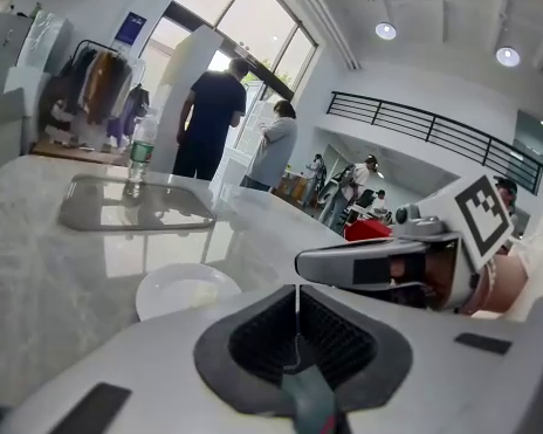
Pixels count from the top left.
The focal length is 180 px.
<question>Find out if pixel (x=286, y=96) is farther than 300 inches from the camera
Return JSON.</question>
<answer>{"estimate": false}</answer>
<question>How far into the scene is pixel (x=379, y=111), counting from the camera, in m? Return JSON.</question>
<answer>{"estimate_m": 3.773}</answer>
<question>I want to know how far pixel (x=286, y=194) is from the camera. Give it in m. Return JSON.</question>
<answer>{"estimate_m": 5.218}</answer>
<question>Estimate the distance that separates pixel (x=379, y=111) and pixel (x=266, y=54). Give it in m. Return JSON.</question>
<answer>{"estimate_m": 3.357}</answer>
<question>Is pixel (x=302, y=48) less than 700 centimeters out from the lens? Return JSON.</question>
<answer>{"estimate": true}</answer>
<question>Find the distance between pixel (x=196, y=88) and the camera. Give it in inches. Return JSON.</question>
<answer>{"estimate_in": 46.7}</answer>
